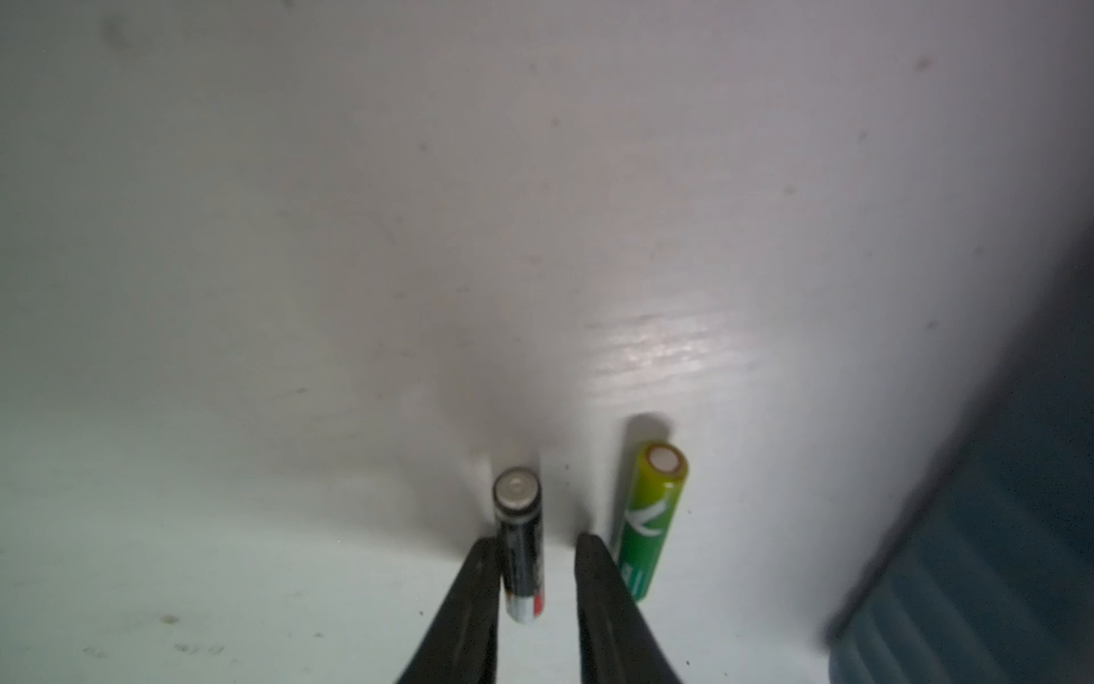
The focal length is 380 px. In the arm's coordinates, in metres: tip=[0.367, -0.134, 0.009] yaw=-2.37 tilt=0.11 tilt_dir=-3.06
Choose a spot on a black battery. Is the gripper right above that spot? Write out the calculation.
Black battery: at (519, 545)
Where the gripper would land: (543, 554)
Gap right in the picture ≈ -0.006 m
Gap up in the picture ≈ 0.017 m
Picture right, in the arm's axes = (cos(yaw), sin(yaw)) = (cos(-2.37), sin(-2.37)) = (-0.717, -0.697)
Picture up, in the arm's axes = (-sin(yaw), cos(yaw)) = (0.697, -0.717)
Move = gap right × picture right + gap up × picture up = -0.006 × (-0.717, -0.697) + 0.017 × (0.697, -0.717) = (0.016, -0.008) m
New position = tip + move = (0.367, -0.134) + (0.016, -0.008) = (0.383, -0.142) m
Length of the move = √(0.016² + (-0.008)²) = 0.018 m
Lined up (within 0.02 m)? 0.018 < 0.02, so yes
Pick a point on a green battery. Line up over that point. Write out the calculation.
Green battery: at (650, 520)
Where the gripper would land: (543, 554)
Gap right in the picture ≈ 0.021 m
Gap up in the picture ≈ 0.023 m
Picture right, in the arm's axes = (cos(yaw), sin(yaw)) = (cos(-2.37), sin(-2.37)) = (-0.717, -0.697)
Picture up, in the arm's axes = (-sin(yaw), cos(yaw)) = (0.697, -0.717)
Move = gap right × picture right + gap up × picture up = 0.021 × (-0.717, -0.697) + 0.023 × (0.697, -0.717) = (0.001, -0.031) m
New position = tip + move = (0.367, -0.134) + (0.001, -0.031) = (0.368, -0.165) m
Length of the move = √(0.001² + (-0.031)²) = 0.031 m
Already lined up (within 0.02 m)? 0.031 ≥ 0.02, so no
